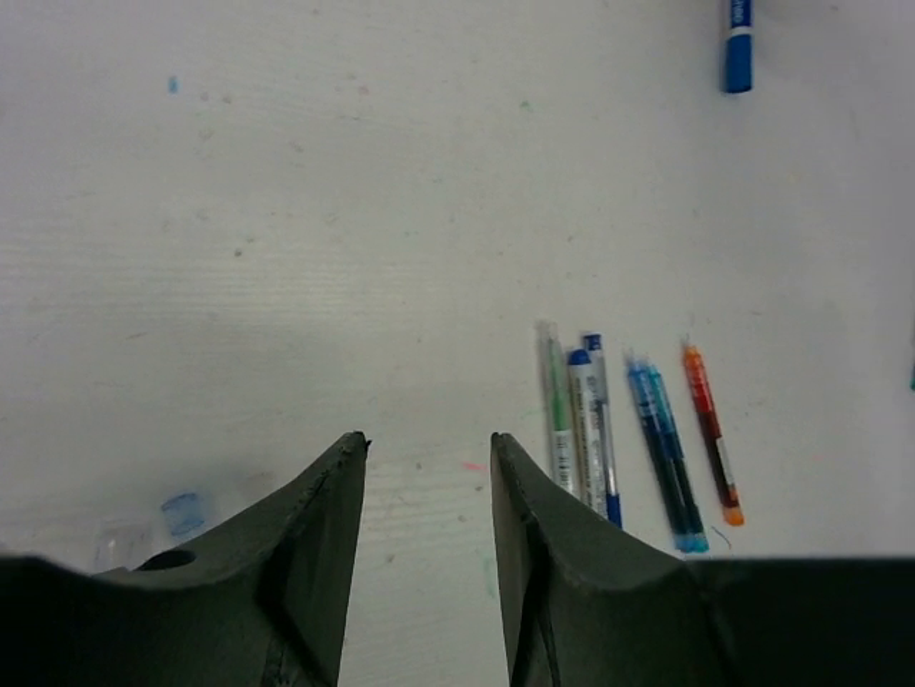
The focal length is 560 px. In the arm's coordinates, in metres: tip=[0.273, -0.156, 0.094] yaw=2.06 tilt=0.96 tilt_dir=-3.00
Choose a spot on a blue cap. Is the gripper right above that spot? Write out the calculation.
Blue cap: pixel (579, 357)
Going straight down, the gripper lands at: (345, 414)
Offset right in the picture ≈ 0.118 m
Offset up in the picture ≈ 0.026 m
Picture right, in the arm's axes = (cos(yaw), sin(yaw)) = (cos(2.06), sin(2.06)) = (-0.470, 0.883)
Picture up, in the arm's axes = (-sin(yaw), cos(yaw)) = (-0.883, -0.470)
Move = offset right × picture right + offset up × picture up = 0.118 × (-0.470, 0.883) + 0.026 × (-0.883, -0.470) = (-0.078, 0.092) m
Target = tip + move = (0.273, -0.156) + (-0.078, 0.092) = (0.195, -0.064) m
Length of the move = √((-0.078)² + 0.092²) = 0.121 m
Lined up (within 0.02 m)? 0.121 ≥ 0.02, so no
